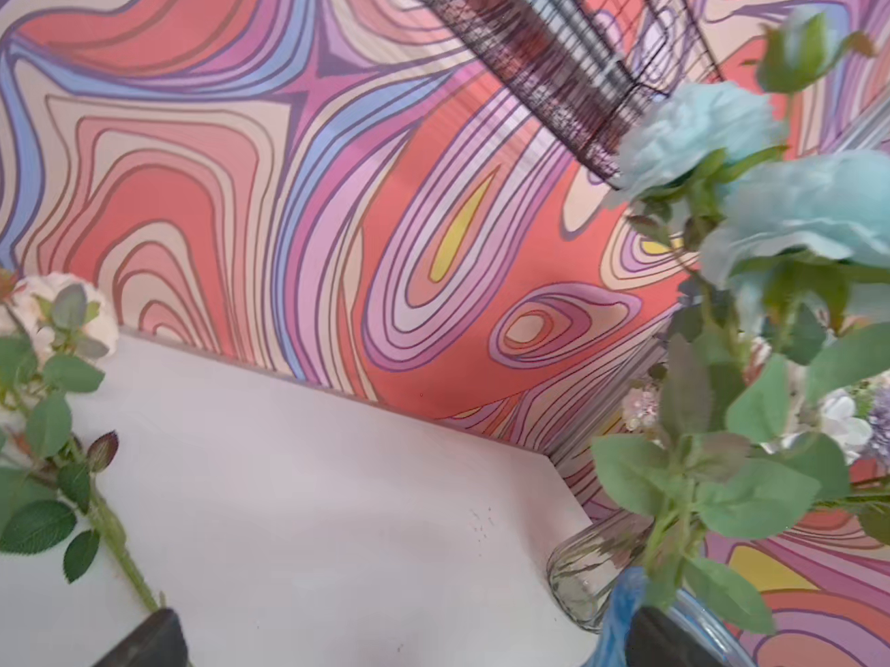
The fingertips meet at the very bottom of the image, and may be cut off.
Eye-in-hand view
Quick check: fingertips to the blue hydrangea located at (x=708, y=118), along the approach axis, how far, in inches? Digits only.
6.6
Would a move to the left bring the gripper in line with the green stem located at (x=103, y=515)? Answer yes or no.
yes
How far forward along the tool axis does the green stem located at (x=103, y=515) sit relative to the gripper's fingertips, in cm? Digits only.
17.0
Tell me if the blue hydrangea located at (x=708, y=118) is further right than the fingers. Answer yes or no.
yes
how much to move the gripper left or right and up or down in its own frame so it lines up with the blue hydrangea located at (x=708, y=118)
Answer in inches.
5.4 right, then 3.7 up
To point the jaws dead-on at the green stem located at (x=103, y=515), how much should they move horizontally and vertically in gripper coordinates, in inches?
7.7 left, then 4.8 down
